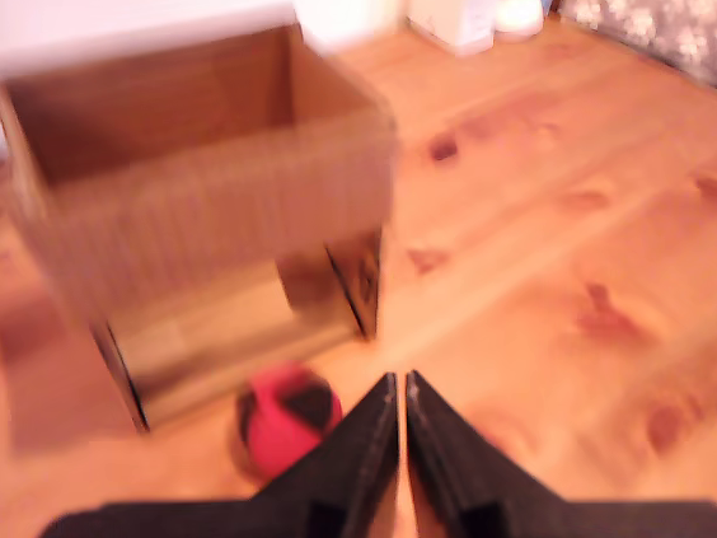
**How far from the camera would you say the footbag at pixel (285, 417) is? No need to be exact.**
~30 centimetres

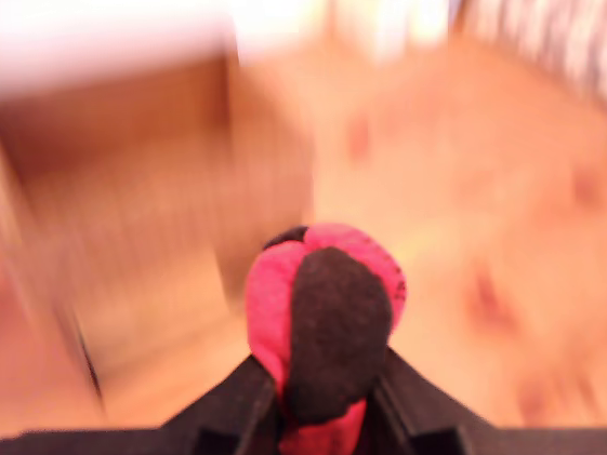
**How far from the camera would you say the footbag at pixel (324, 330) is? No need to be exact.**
~9 centimetres

